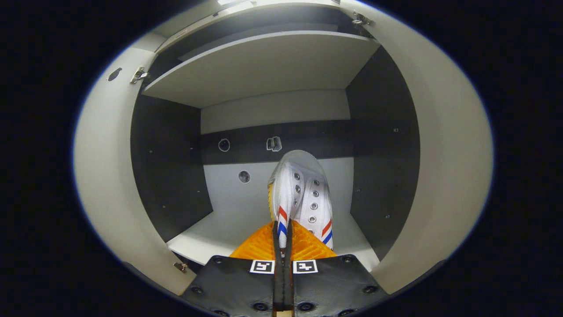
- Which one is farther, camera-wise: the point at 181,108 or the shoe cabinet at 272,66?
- the point at 181,108
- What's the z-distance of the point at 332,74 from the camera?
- 25.6 cm
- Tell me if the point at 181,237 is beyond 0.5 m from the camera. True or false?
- false
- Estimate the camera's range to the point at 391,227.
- 14.7 cm
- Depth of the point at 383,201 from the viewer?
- 19.3 cm
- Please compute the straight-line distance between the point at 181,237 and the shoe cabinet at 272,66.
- 53.0 cm
